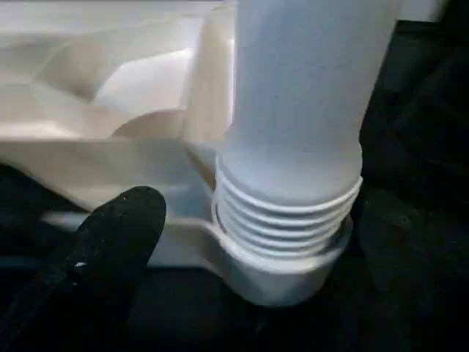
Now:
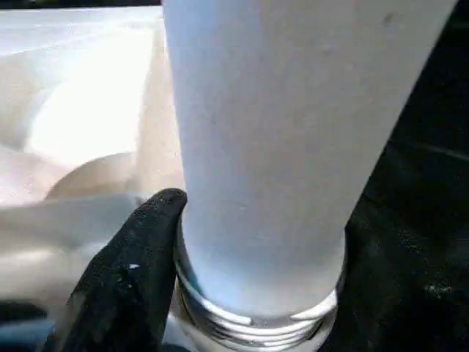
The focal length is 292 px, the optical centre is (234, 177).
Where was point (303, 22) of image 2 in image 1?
out of view
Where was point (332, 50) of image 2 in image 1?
out of view
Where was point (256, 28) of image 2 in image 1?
out of view
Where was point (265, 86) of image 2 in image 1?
out of view
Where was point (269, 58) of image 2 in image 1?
out of view
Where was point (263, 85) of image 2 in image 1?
out of view
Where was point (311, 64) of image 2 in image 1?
out of view
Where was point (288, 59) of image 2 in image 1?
out of view
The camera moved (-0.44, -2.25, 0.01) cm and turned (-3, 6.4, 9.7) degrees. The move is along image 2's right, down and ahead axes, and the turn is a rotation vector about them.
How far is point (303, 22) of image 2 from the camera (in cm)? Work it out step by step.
Same point in image 1: out of view, so can't triangulate
Depth by eye ~ 3.8 cm
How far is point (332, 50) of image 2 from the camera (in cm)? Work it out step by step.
Same point in image 1: out of view, so can't triangulate
Depth by eye ~ 4.0 cm
